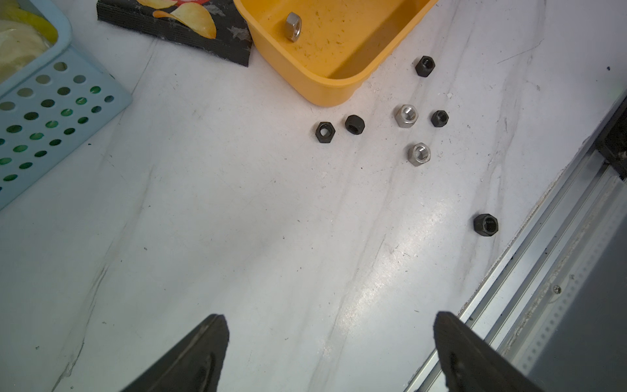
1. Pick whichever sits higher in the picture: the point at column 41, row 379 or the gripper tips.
the gripper tips
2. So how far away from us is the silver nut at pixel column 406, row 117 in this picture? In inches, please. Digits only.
11.1
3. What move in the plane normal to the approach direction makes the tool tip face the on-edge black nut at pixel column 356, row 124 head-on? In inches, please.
1.6 to the right, 1.7 up
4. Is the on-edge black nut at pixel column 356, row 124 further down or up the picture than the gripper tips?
up
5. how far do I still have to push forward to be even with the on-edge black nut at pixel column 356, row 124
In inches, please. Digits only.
7.9
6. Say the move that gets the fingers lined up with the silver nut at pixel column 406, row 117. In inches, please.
4.3 to the right, 1.8 up
